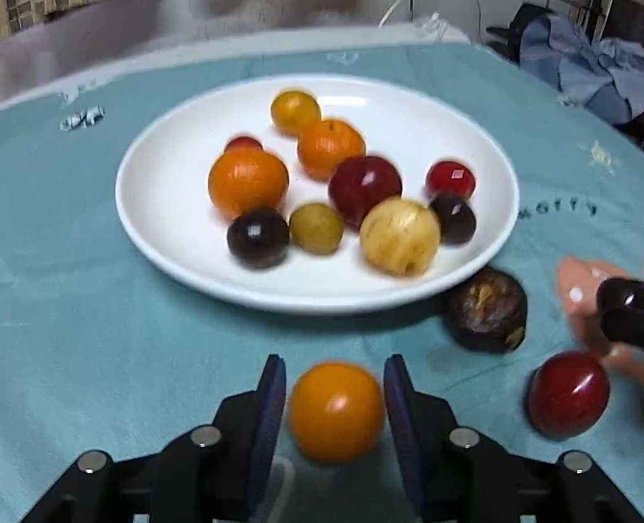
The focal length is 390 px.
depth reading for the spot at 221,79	38 centimetres
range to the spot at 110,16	73 centimetres
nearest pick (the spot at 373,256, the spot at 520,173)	the spot at 373,256
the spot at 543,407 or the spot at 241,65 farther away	the spot at 241,65
